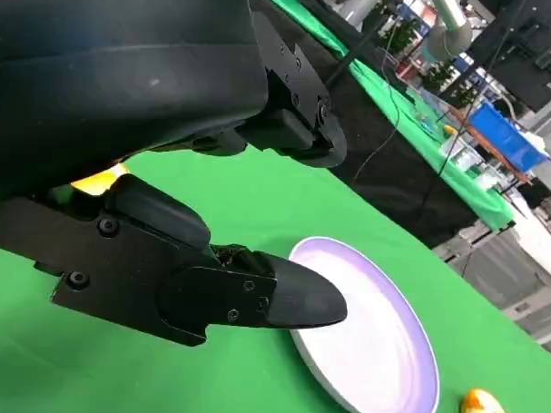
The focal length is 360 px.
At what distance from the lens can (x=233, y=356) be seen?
10.29 inches

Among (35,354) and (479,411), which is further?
(479,411)

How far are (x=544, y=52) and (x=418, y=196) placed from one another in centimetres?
173.1

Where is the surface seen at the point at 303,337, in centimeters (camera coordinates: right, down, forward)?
(2.2, 10.5, 28.6)

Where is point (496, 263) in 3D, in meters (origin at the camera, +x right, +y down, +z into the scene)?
(1.576, 0.409, 2.523)

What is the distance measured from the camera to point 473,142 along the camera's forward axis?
3.552 feet

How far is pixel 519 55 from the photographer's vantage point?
2148 millimetres

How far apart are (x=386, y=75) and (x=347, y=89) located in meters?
0.328

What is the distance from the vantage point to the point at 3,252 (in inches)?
8.35

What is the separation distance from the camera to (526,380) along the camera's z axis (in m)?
0.535

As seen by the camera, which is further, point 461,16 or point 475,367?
point 461,16

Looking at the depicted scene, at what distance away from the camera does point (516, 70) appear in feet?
7.119

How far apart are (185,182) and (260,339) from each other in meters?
0.170

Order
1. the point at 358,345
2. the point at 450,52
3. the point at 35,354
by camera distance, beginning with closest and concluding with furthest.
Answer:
the point at 35,354
the point at 358,345
the point at 450,52

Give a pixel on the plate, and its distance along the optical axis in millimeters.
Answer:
(370, 352), 356 millimeters

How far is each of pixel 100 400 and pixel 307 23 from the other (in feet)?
3.169

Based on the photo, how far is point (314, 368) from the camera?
0.909ft

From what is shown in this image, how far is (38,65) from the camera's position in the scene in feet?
0.179
